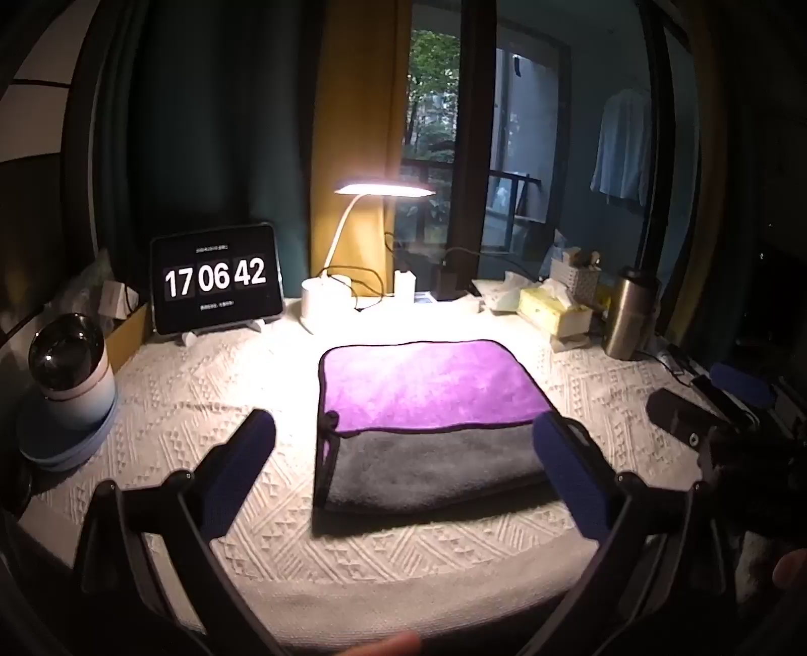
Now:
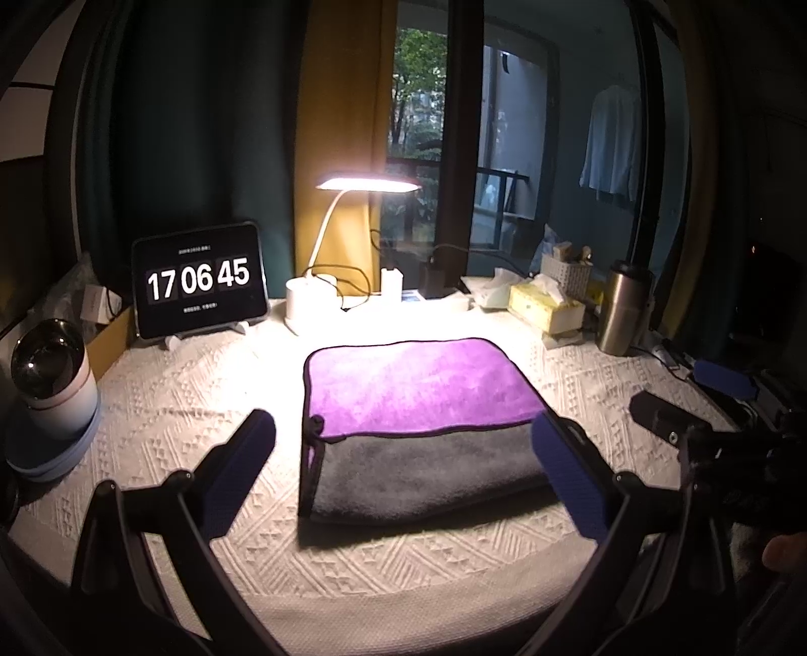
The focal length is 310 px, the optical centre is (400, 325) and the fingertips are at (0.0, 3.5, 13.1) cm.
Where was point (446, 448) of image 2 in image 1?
[455, 444]
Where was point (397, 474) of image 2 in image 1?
[408, 467]
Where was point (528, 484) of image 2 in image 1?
[534, 480]
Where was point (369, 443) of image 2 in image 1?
[382, 437]
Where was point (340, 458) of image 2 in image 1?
[354, 452]
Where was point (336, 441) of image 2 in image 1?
[350, 435]
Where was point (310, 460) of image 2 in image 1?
[325, 453]
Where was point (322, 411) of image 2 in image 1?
[336, 406]
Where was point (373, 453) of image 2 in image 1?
[386, 447]
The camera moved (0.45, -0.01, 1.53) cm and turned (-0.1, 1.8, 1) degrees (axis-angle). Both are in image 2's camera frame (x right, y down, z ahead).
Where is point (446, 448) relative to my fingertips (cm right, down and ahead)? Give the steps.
In image 1: (455, 444)
Lens distortion: small
Corrected for the turn = (455, 444) rotated by (0.1, -1.8, -1) degrees = (447, 442)
Disparity in y = 442 - 448 = -6 px, too small to triangulate
Estimated depth ≈ 29.3 cm
Right of the camera ≈ 4.6 cm
Down from the camera ≈ 12.3 cm
From the fingertips = (right, down, depth) - fingertips = (4.6, 12.3, 29.3) - (0.0, 3.5, 13.1) = (4.6, 8.8, 16.2) cm
Would closing now pinch that exact spot? no
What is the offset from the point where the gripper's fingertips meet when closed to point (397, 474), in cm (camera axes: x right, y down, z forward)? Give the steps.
In image 1: (408, 467)
Lens distortion: small
Corrected for the turn = (408, 467) rotated by (0.1, -1.8, -1) degrees = (401, 466)
Disparity in y = 466 - 474 = -8 px, too small to triangulate
Estimated depth ≈ 26.0 cm
Right of the camera ≈ -0.3 cm
Down from the camera ≈ 13.6 cm
From the fingertips = (right, down, depth) - fingertips = (-0.3, 13.6, 26.0) - (0.0, 3.5, 13.1) = (-0.3, 10.1, 12.9) cm
Would closing now pinch that exact spot? no
